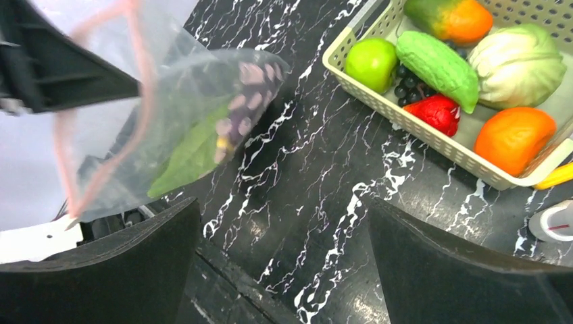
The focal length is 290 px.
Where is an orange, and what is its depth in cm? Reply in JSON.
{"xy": [516, 133], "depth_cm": 30.0}
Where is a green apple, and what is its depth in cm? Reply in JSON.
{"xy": [371, 63], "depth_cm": 39.2}
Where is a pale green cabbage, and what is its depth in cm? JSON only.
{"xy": [516, 59], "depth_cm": 30.7}
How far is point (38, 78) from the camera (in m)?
0.221
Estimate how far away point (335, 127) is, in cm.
47.1
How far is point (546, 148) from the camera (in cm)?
31.5
